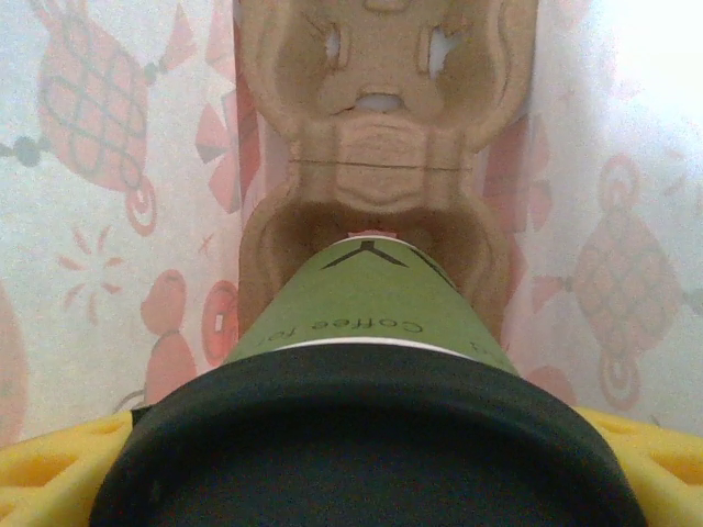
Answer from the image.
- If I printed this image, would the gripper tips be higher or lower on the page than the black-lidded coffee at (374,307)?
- The gripper tips are lower in the image.
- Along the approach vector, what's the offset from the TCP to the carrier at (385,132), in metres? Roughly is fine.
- Estimated 0.08m.
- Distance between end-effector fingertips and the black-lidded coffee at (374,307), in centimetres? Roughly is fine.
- Roughly 3cm.
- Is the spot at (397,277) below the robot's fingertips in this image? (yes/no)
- No.
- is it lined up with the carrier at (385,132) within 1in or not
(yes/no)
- no
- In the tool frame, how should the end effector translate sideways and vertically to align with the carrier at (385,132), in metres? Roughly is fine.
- The gripper should go 0.01m right and 0.05m up.
